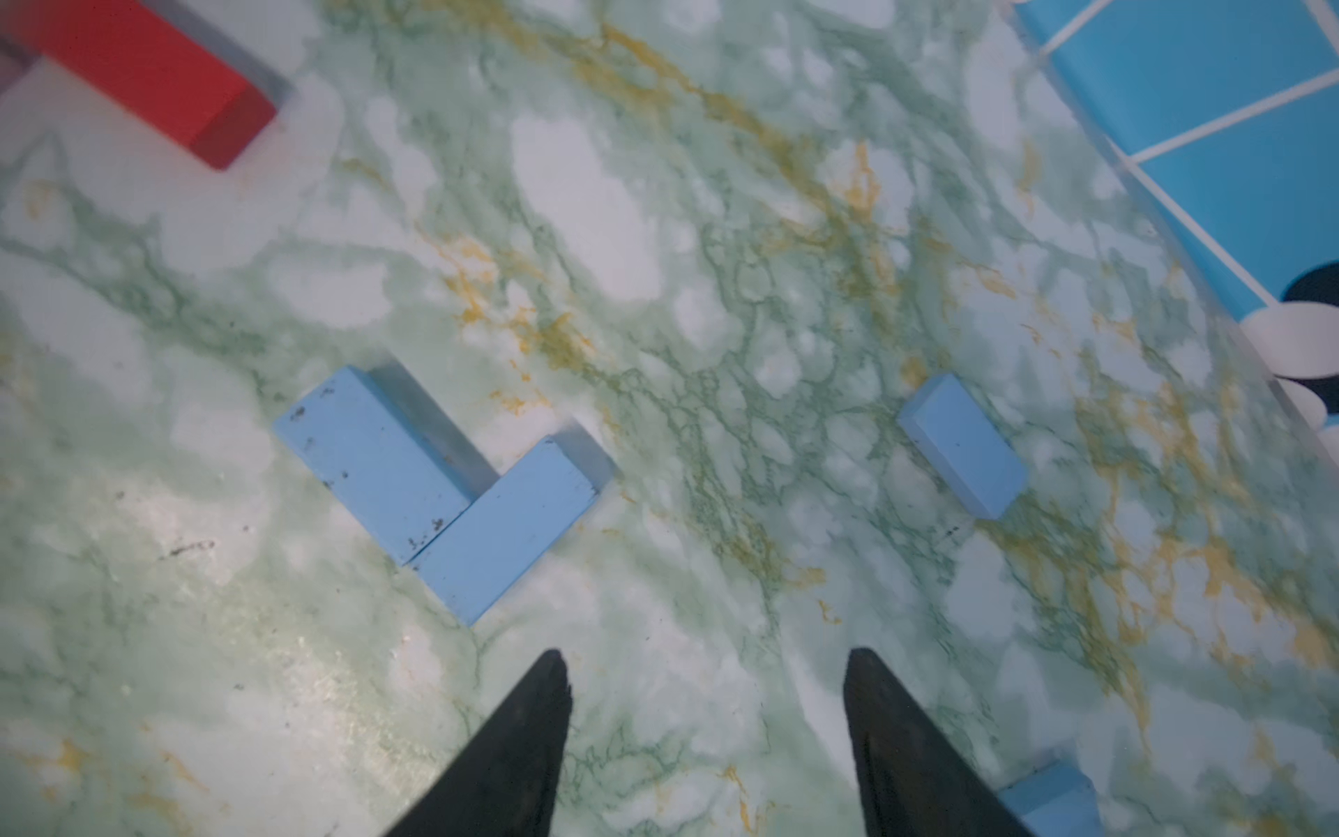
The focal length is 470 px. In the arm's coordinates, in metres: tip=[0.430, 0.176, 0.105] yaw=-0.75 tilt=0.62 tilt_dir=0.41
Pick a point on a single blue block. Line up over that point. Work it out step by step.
Single blue block: at (963, 445)
Going straight down, the gripper lands at: (631, 569)
Gap right in the image ≈ 0.147 m
Gap up in the image ≈ 0.047 m
Image right, in the arm's axes = (cos(yaw), sin(yaw)) = (cos(-0.75), sin(-0.75)) = (0.732, -0.682)
Image up, in the arm's axes = (-sin(yaw), cos(yaw)) = (0.682, 0.732)
Move = gap right · image right + gap up · image up = 0.147 · (0.732, -0.682) + 0.047 · (0.682, 0.732) = (0.140, -0.066) m
Target = tip + move = (0.430, 0.176) + (0.140, -0.066) = (0.570, 0.110) m
Distance to move = √(0.140² + (-0.066)²) = 0.155 m
Lined up to begin with (within 0.02 m)? 0.155 ≥ 0.02, so no
